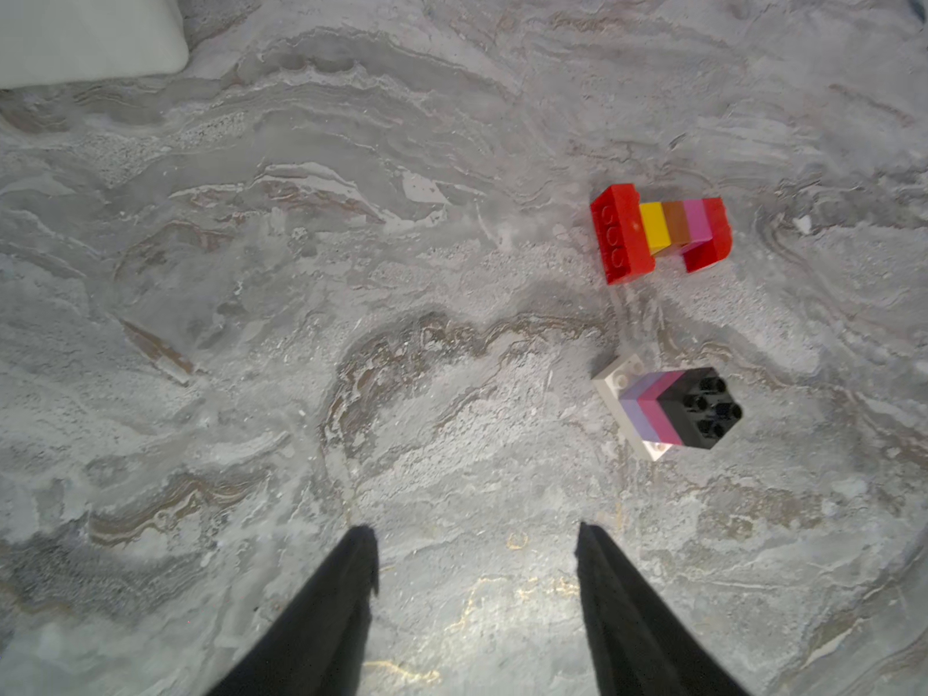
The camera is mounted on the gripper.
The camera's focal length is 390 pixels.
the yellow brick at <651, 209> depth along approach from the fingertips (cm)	23
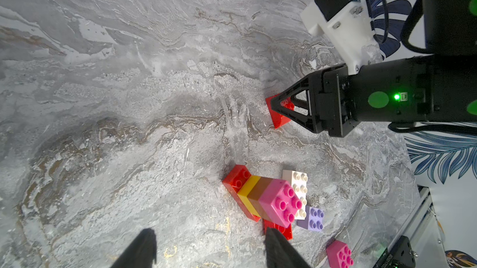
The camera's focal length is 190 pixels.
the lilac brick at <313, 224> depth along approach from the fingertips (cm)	14
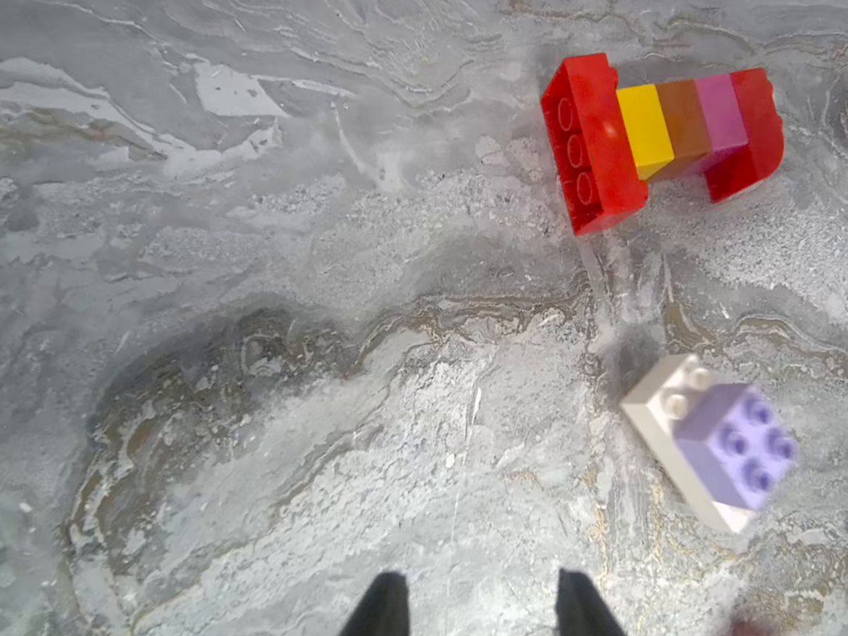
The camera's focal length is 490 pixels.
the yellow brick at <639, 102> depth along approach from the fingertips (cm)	16
